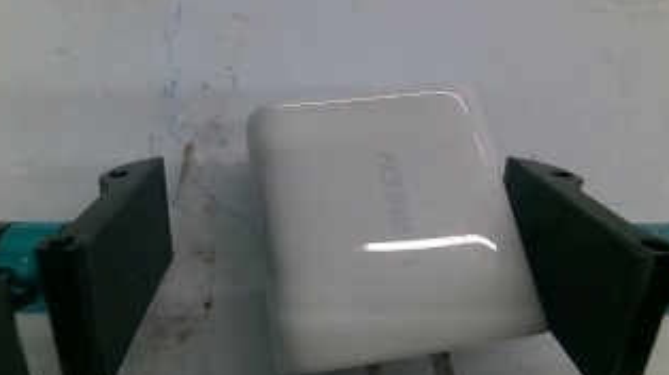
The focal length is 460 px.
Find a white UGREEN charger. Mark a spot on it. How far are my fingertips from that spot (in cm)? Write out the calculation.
Where the fingertips would meet: at (331, 213), depth ≈ 11.4 cm
White UGREEN charger: at (399, 280), depth ≈ 7.7 cm
Ahead = object depth - fingertip depth = 7.7 - 11.4 = -3.7 cm
Right of the fingertips ≈ 0.8 cm
Down from the fingertips ≈ 0.9 cm
Distance = √(ahead² + right² + down²) = √((-3.7)² + 0.8² + 0.9²) = 3.9 cm
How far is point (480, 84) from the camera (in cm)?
12.5
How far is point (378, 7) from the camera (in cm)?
13.2
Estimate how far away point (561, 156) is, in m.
0.12
